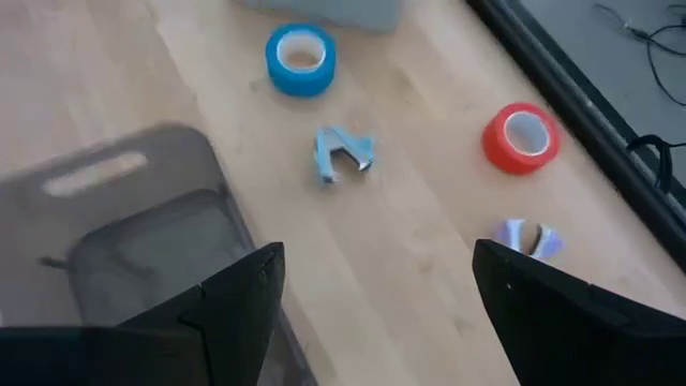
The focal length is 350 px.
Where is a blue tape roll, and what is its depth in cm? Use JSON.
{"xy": [303, 80], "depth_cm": 29.9}
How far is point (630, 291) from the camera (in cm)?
28.9
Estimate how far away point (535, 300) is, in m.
0.08
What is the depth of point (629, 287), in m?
0.29
